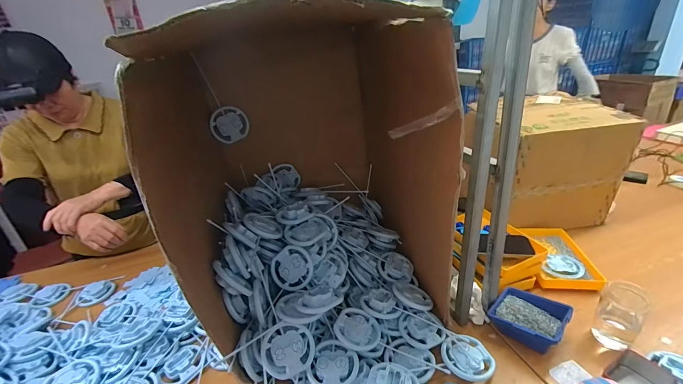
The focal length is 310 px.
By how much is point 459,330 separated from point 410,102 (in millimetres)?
556

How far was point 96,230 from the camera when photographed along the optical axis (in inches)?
35.51

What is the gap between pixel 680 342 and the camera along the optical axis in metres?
0.65

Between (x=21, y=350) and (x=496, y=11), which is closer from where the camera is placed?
(x=496, y=11)

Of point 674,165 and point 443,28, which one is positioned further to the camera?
point 674,165

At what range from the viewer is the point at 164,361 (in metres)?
0.75

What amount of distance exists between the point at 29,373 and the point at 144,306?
27.3 cm

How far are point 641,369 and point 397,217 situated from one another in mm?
605

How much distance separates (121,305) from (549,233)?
1.35 metres

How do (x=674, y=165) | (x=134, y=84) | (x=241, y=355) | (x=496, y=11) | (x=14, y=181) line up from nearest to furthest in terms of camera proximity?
(x=134, y=84)
(x=496, y=11)
(x=241, y=355)
(x=14, y=181)
(x=674, y=165)

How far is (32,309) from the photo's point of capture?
99.8 cm

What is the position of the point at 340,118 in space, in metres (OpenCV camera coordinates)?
(-0.003, -0.268, 1.146)

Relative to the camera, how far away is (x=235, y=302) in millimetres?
695

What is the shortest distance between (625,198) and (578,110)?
1.505 feet

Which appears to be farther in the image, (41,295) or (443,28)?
(41,295)

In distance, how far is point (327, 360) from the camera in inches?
25.67

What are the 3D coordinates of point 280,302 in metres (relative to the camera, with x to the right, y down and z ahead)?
(-0.139, 0.254, 0.718)

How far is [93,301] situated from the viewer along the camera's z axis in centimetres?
104.2

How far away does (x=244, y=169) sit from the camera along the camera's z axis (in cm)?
103.8

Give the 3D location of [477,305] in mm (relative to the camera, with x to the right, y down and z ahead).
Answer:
(333, 277, 770)

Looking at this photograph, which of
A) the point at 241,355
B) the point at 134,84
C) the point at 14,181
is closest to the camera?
the point at 134,84

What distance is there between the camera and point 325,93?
1108mm

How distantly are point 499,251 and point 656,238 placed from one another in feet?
2.15
